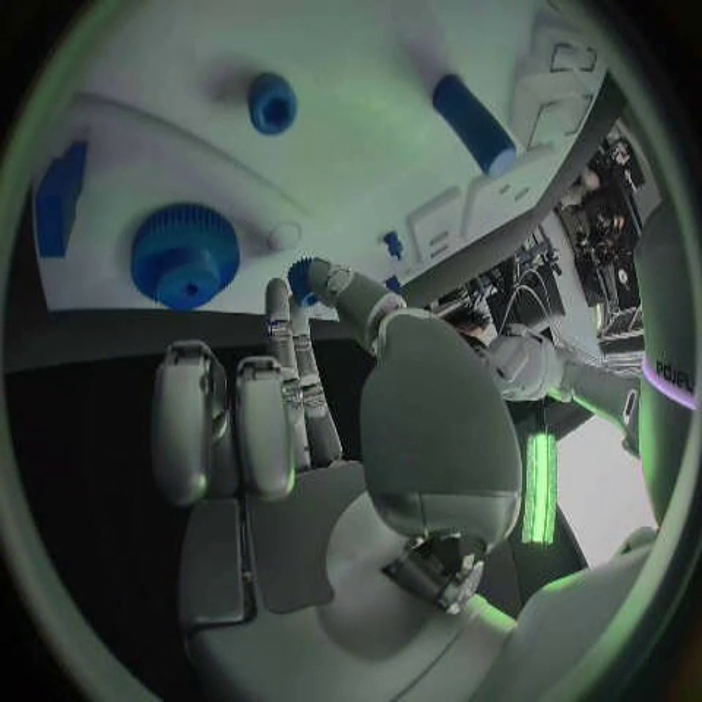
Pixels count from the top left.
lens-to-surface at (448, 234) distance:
8 inches
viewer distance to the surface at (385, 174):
4 inches
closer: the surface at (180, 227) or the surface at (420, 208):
the surface at (180, 227)
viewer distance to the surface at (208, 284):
4 inches
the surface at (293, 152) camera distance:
3 inches
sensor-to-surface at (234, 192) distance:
3 inches
